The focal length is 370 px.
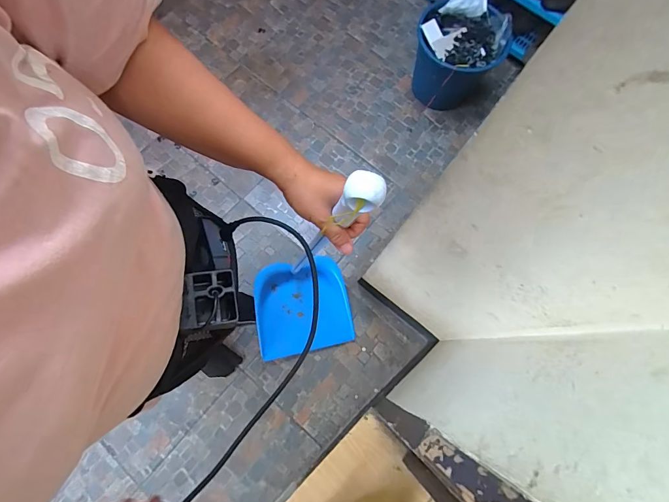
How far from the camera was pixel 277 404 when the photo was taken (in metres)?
1.076

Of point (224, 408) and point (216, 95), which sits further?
point (224, 408)

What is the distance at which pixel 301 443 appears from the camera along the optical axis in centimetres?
105.9

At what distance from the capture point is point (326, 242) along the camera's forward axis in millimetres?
1192

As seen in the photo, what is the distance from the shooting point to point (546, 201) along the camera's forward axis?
38.0 cm

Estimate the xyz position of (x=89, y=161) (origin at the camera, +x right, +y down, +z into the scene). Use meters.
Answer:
(-0.139, -0.051, 0.201)

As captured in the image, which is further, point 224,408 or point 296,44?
point 296,44

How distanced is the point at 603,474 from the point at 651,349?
0.149 meters

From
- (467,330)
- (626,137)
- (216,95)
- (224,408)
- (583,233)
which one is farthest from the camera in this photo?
(224,408)

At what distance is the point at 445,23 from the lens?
121.3 cm

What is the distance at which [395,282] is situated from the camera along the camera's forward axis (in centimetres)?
92.5

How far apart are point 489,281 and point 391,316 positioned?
0.602 m

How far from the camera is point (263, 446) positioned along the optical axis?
3.447 feet

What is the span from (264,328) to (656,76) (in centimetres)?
99.3

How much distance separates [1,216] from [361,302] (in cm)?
105.3

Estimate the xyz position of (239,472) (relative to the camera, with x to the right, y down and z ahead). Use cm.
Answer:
(-26.4, 60.9, 102.6)

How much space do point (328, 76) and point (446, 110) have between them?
1.504ft

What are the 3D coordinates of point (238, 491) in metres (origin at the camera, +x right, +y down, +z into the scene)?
(-0.261, 0.650, 1.008)

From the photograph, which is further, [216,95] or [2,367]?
[216,95]

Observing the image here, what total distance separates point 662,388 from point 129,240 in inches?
18.16

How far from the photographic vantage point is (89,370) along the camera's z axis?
0.212 m

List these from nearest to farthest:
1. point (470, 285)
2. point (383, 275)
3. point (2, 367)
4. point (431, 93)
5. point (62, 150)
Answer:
1. point (2, 367)
2. point (62, 150)
3. point (470, 285)
4. point (383, 275)
5. point (431, 93)

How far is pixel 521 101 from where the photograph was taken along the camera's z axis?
310mm
